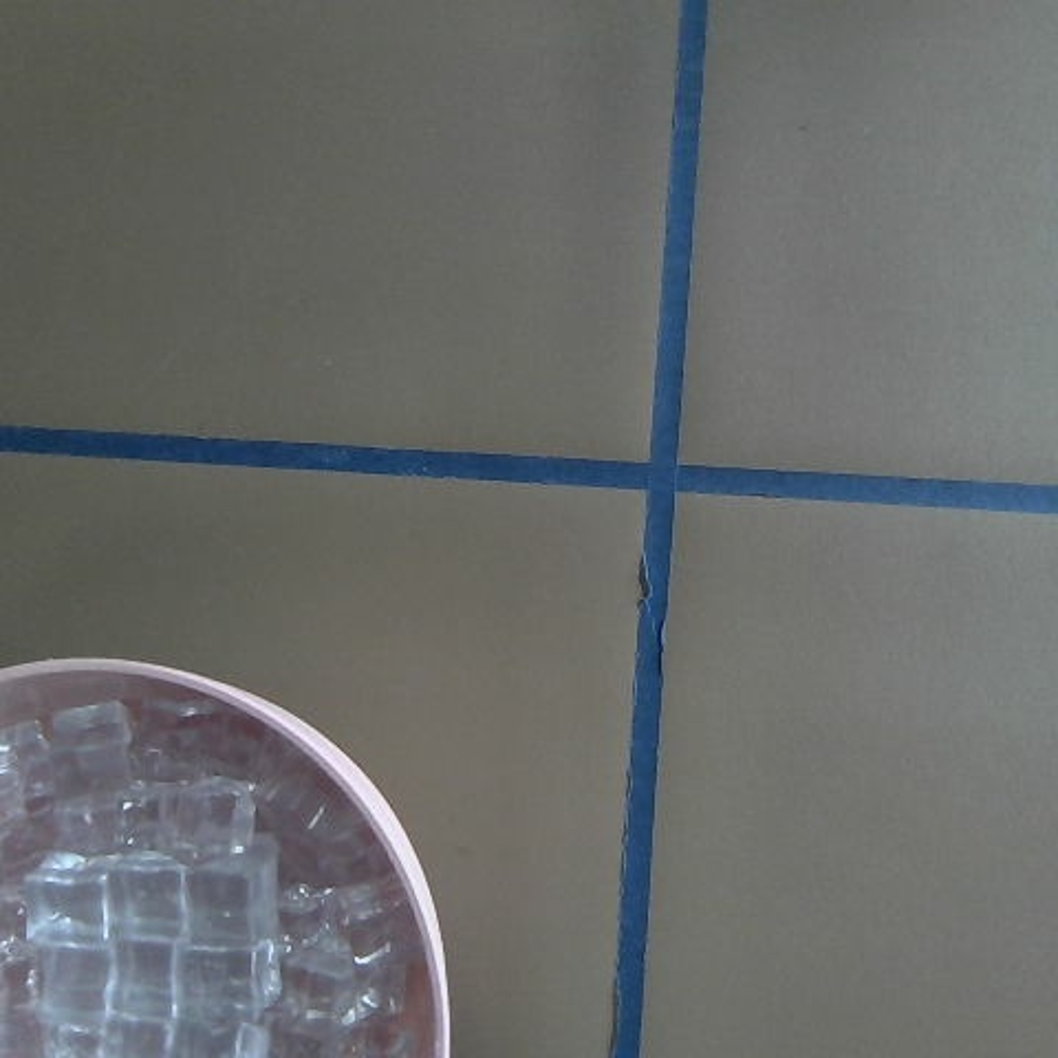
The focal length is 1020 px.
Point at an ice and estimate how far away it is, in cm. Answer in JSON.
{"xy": [234, 887], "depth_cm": 31.8}
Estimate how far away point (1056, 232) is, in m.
0.370
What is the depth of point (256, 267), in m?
0.386
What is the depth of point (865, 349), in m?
0.371
